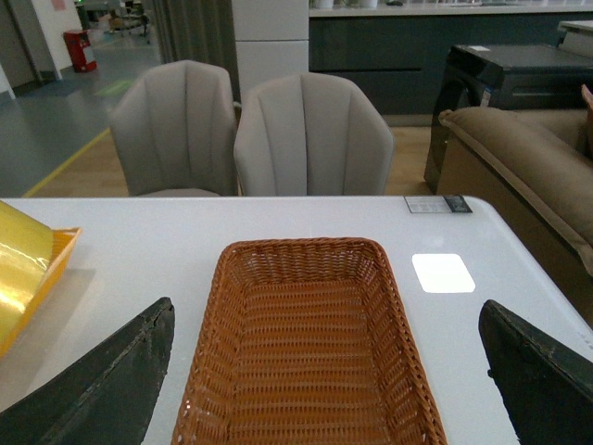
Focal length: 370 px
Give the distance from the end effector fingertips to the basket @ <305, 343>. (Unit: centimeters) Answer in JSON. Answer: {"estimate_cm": 40.1}
